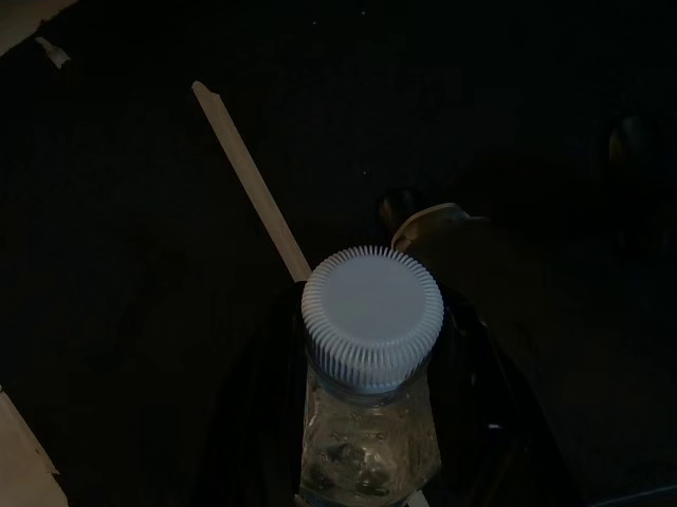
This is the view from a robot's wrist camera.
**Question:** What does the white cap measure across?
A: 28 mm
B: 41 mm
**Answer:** A: 28 mm

